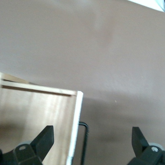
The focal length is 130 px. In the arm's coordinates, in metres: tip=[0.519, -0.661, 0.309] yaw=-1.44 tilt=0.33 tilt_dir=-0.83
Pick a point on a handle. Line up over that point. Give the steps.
Handle: at (85, 142)
Where the gripper would land: (74, 110)
Offset right in the picture ≈ 0.036 m
Offset up in the picture ≈ -0.109 m
Picture right, in the arm's axes = (cos(yaw), sin(yaw)) = (cos(-1.44), sin(-1.44)) = (0.130, -0.991)
Picture up, in the arm's axes = (-sin(yaw), cos(yaw)) = (0.991, 0.130)
Move = offset right × picture right + offset up × picture up = 0.036 × (0.130, -0.991) + (-0.109) × (0.991, 0.130) = (-0.103, -0.050) m
Goal = tip + move = (0.519, -0.661) + (-0.103, -0.050) = (0.416, -0.711) m
Length of the move = √((-0.103)² + (-0.050)²) = 0.114 m
Lined up before the move (within 0.02 m)? 0.114 ≥ 0.02, so no
